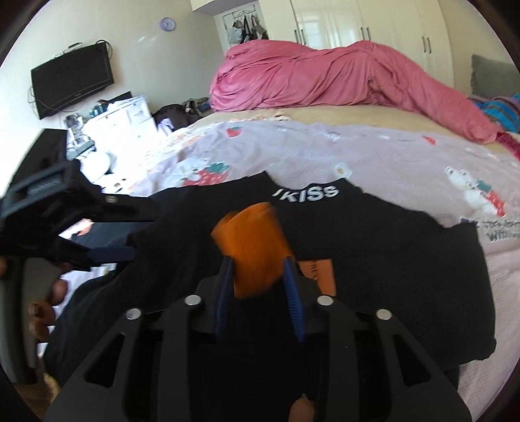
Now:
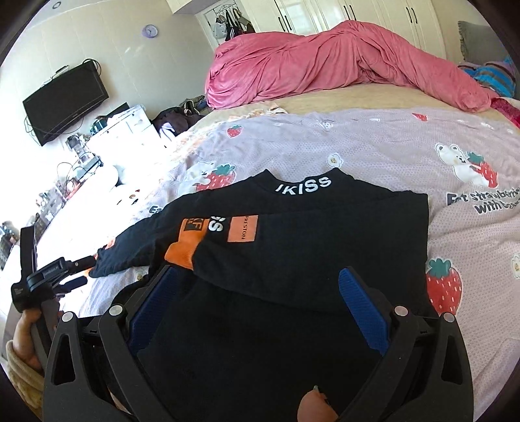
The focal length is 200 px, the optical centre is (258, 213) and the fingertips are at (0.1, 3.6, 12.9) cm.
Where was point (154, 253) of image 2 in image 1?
[127, 246]
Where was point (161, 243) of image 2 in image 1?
[135, 237]
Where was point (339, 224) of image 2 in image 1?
[346, 241]
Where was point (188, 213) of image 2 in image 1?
[171, 207]
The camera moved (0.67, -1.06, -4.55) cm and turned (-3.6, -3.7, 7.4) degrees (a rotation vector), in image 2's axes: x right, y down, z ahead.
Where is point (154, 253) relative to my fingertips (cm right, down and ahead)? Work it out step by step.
Same point in image 1: (127, 246)
Lens distortion: too large to triangulate
Depth ~ 28.3 cm
Right of the camera ~ -16.6 cm
Down from the camera ~ 6.4 cm
From the fingertips = (right, down, depth) - fingertips = (-16.6, 6.4, 28.3) - (0.1, 3.6, 12.9) = (-16.7, 2.8, 15.4) cm
Between the fingers? no
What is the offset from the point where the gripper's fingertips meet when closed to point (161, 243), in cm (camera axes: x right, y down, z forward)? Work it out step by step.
Same point in image 1: (135, 237)
Lens distortion: too large to triangulate
Depth ~ 29.9 cm
Right of the camera ~ -16.1 cm
Down from the camera ~ 4.9 cm
From the fingertips = (right, down, depth) - fingertips = (-16.1, 4.9, 29.9) - (0.1, 3.6, 12.9) = (-16.2, 1.3, 17.0) cm
Between the fingers? no
